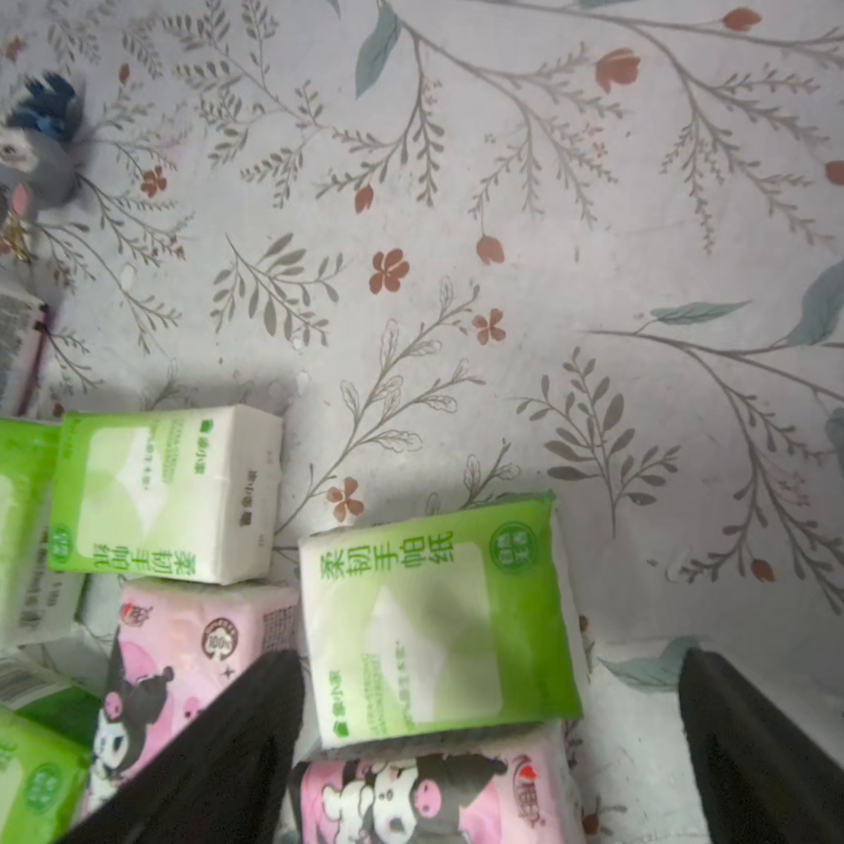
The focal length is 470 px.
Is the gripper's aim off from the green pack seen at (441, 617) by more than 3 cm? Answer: No
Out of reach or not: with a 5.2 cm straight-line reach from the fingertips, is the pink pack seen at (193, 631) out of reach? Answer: Yes
